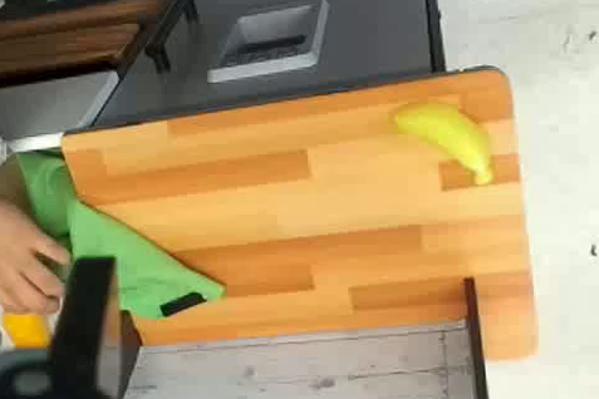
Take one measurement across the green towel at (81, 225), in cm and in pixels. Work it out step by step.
True size ≈ 19.8 cm
Opposite edges: (24, 179), (186, 308)
Size in pixels = √((186 - 24)² + (308 - 179)²) = 207 px
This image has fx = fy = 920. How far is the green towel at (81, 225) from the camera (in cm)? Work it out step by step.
Depth = focal length · true size / size in pixels = 920 · 19.8 / 207 = 88.0 cm
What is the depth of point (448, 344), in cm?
82.0
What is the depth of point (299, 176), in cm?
80.7
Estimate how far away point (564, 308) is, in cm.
150.9
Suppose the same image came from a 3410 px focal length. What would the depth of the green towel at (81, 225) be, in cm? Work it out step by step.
Depth = focal length · true size / size in pixels = 3410 · 19.8 / 207 = 326.2 cm
